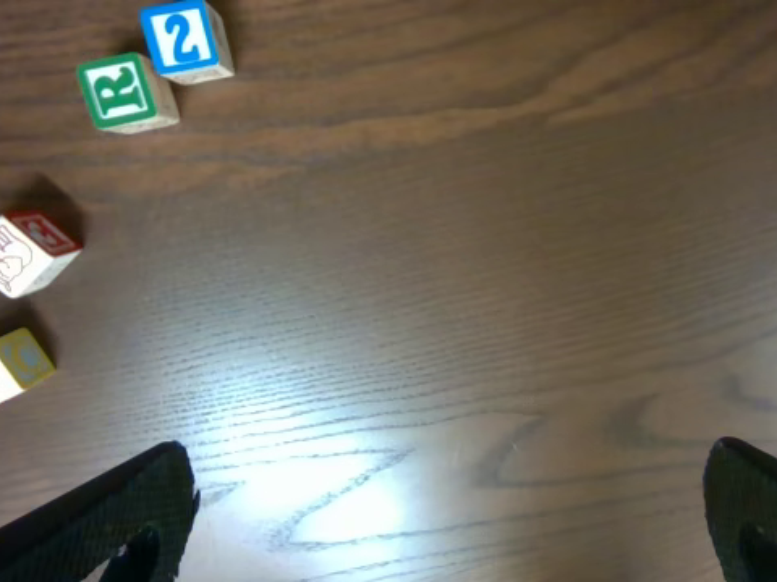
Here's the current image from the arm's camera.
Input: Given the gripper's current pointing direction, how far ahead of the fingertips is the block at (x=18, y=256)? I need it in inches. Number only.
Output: 6.5
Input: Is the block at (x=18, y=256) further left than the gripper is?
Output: yes
